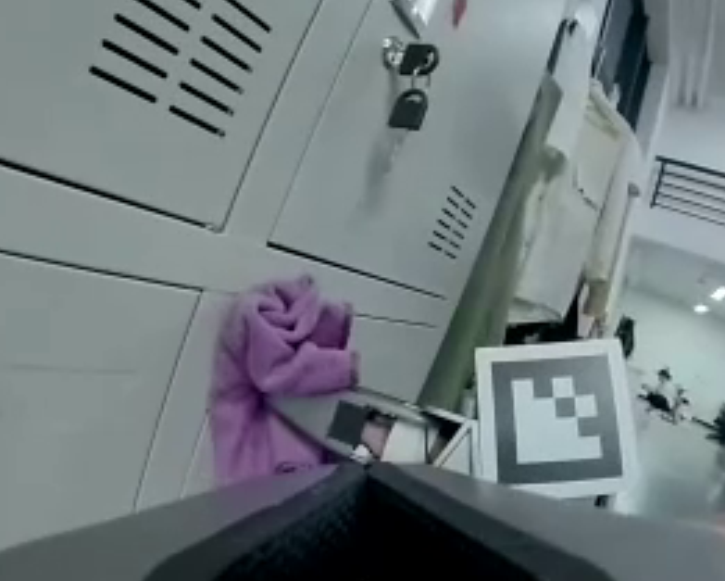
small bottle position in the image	Not found
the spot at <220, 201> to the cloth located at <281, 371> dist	9 centimetres
